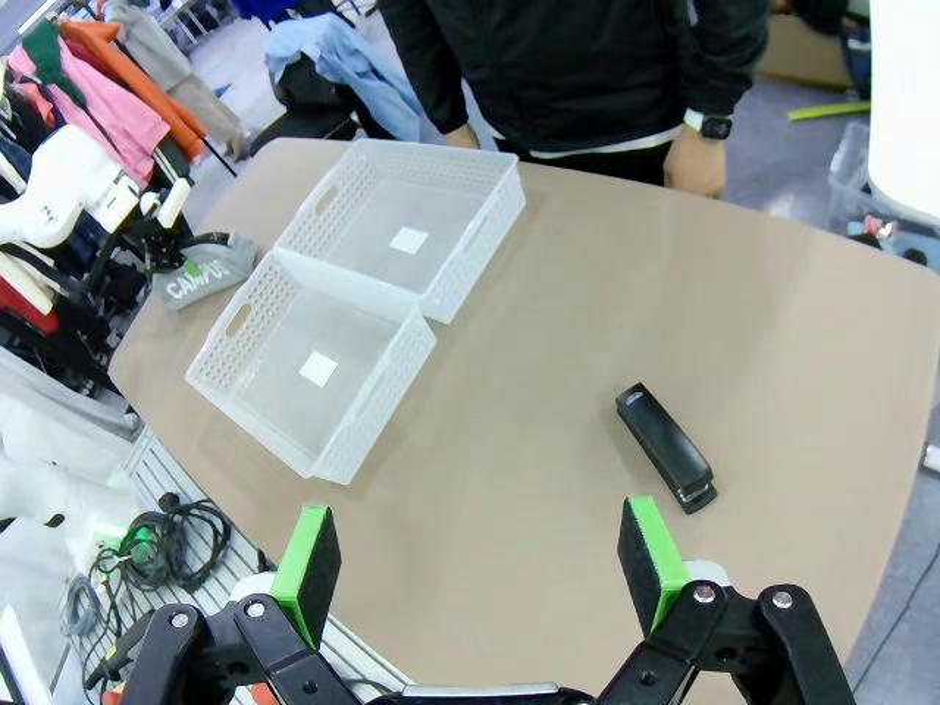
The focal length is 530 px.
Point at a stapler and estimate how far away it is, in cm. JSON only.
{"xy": [664, 445], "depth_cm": 40.5}
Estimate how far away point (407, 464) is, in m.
0.547
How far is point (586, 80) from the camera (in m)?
0.613
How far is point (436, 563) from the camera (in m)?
0.486
